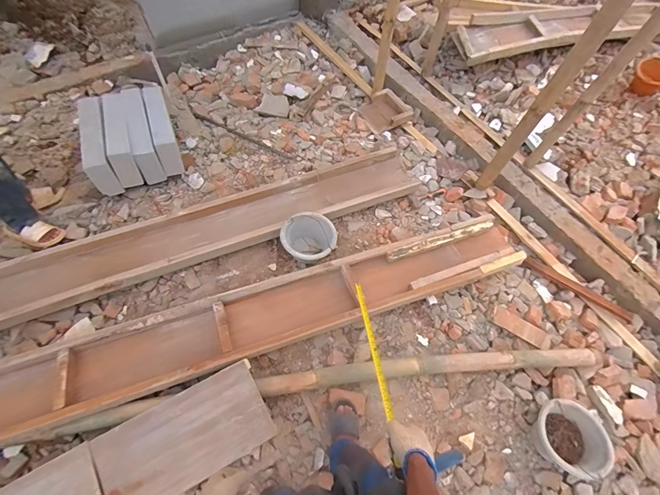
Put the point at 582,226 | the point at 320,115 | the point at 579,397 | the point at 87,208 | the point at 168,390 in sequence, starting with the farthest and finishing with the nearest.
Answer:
the point at 320,115, the point at 582,226, the point at 87,208, the point at 579,397, the point at 168,390

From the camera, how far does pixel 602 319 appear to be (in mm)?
1603

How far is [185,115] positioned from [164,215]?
77.9 cm

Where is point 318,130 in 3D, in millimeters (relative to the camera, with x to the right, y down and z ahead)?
(-74, -755, 2129)

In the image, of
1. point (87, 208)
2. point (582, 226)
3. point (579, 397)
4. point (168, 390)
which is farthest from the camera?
point (582, 226)

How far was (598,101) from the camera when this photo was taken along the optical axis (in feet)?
7.185

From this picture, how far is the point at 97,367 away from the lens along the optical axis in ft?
4.208

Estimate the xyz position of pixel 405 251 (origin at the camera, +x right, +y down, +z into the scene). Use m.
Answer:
(0.368, 0.017, 1.611)

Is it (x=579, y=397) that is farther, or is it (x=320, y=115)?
(x=320, y=115)

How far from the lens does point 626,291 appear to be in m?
1.665

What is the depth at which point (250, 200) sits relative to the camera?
1.720 meters

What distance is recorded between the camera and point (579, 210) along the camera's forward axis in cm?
188.6

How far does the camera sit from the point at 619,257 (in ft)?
5.695

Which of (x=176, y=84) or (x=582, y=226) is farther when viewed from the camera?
(x=176, y=84)

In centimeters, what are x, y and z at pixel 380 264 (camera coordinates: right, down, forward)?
(24.5, 8.2, 158.8)

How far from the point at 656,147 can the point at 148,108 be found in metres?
2.963

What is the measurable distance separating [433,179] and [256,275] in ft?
3.925

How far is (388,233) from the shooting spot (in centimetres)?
177.9

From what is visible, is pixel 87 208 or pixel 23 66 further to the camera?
pixel 23 66

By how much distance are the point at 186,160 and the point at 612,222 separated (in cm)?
239.7

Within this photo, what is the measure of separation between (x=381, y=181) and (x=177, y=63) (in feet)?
5.528

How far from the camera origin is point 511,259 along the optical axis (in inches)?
62.52

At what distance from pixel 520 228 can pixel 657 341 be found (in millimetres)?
798
